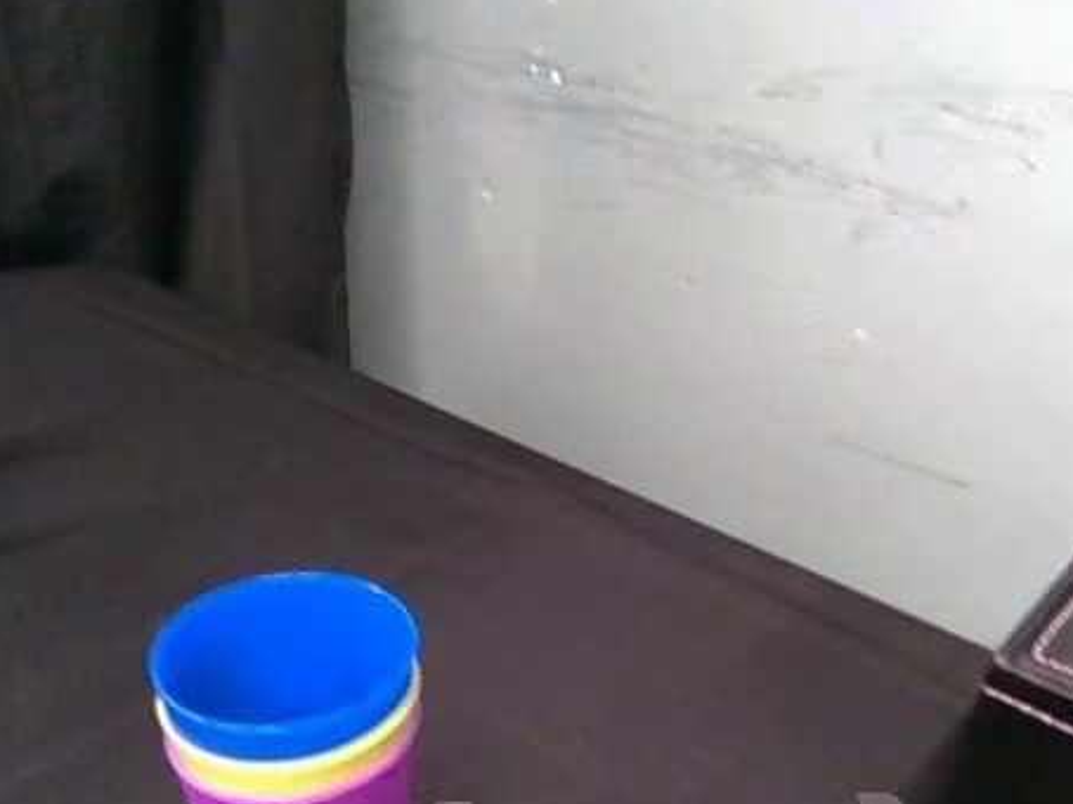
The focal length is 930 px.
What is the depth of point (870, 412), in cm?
69.9
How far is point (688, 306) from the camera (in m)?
0.772
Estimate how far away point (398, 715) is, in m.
0.229
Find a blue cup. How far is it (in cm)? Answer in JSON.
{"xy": [277, 665], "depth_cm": 25.8}
